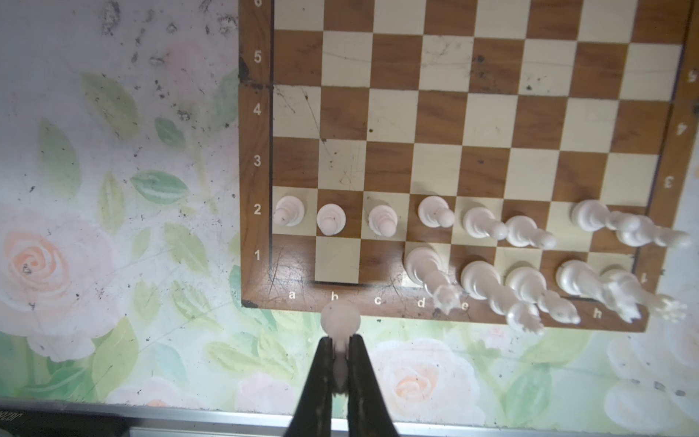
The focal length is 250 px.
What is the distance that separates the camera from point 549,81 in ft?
0.42

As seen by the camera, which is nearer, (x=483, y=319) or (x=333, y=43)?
(x=333, y=43)

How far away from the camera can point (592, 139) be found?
0.13 metres

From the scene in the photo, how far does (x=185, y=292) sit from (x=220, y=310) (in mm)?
26

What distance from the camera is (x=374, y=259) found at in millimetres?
145

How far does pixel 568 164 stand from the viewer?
136mm

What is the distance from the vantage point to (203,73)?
0.467 feet

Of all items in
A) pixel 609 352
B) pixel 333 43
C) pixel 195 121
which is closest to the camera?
pixel 333 43

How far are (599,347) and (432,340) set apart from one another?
0.355ft

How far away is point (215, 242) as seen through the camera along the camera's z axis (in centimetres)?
16.0

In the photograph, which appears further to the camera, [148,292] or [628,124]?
[148,292]

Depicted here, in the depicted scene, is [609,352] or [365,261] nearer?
[365,261]

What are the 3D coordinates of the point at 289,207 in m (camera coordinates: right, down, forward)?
(-0.032, -0.006, 0.131)

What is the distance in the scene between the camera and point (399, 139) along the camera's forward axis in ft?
0.44

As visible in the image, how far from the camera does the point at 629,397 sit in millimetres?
178

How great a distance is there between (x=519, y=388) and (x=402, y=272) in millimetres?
120

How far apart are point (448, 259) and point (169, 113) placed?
0.608 feet

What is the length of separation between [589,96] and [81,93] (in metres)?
0.29

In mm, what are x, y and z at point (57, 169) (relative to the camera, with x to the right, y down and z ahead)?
(-188, -29, 153)

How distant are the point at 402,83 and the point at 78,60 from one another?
193 millimetres

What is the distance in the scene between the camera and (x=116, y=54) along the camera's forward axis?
14.1cm

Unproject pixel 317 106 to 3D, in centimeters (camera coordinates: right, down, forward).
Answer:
(-1.7, -5.6, 13.1)

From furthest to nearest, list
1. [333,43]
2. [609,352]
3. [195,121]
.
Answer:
1. [609,352]
2. [195,121]
3. [333,43]
